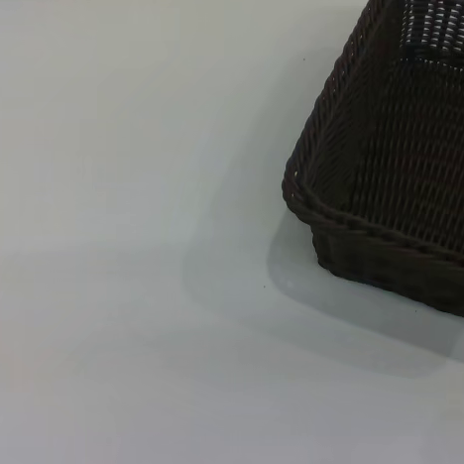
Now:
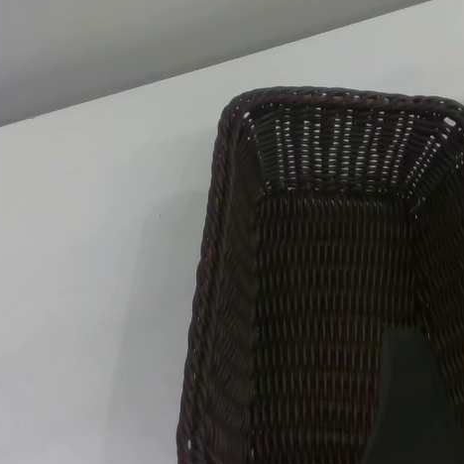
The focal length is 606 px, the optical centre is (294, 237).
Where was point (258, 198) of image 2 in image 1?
[396, 58]
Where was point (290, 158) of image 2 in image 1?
[437, 28]
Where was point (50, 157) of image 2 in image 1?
out of view
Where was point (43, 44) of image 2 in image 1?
out of view
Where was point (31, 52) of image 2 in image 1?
out of view
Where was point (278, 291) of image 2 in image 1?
[391, 131]
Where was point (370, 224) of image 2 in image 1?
out of view
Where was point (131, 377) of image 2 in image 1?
[246, 162]
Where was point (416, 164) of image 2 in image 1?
out of view
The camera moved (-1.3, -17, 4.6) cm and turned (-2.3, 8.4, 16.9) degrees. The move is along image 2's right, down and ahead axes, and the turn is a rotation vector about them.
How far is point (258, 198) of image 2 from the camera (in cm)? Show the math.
In image 1: (396, 58)
Lens distortion: small
Without the rotation = (396, 58) rotated by (2.3, -8.4, -16.9) degrees = (248, 24)
Parallax in y = 24 − 198 = -174 px
Pixels from centre = 24 − 237 = -213 px
Depth = (focal length × move down − pixels from centre × move ahead) ÷ parallax = (606 × (-17) − (-213) × 4.6) ÷ (-174) = (-10302 − (-979.8)) ÷ (-174) = -9322.2 ÷ (-174) = 53.6 cm
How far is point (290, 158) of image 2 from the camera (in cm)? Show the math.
In image 1: (437, 28)
Lens distortion: small
Without the rotation = (437, 28) rotated by (2.3, -8.4, -16.9) degrees = (279, -16)
Parallax in y = -16 − 158 = -174 px
Pixels from centre = -16 − 237 = -253 px
Depth = (focal length × move down − pixels from centre × move ahead) ÷ parallax = (606 × (-17) − (-253) × 4.6) ÷ (-174) = (-10302 − (-1163.8)) ÷ (-174) = -9138.2 ÷ (-174) = 52.5 cm
